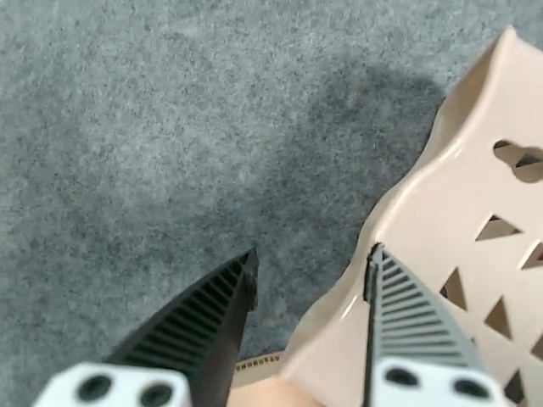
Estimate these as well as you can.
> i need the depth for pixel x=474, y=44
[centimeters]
16.6 centimeters
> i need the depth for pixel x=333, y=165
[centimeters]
17.6 centimeters
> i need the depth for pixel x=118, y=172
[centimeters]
19.4 centimeters
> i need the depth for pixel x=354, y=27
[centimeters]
17.4 centimeters
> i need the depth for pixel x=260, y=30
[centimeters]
18.1 centimeters
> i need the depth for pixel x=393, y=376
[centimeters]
7.6 centimeters
